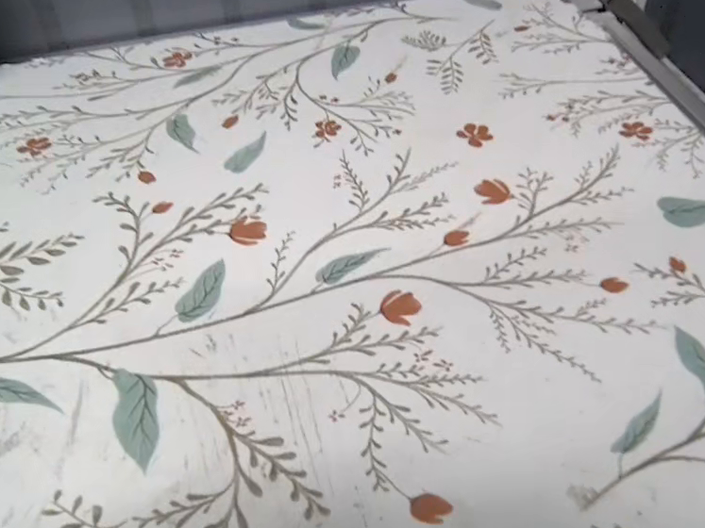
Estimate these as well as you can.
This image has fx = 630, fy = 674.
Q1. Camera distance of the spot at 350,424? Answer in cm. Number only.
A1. 20.6

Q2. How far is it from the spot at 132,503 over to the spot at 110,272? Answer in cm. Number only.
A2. 10.1

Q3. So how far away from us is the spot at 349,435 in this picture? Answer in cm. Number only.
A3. 20.4

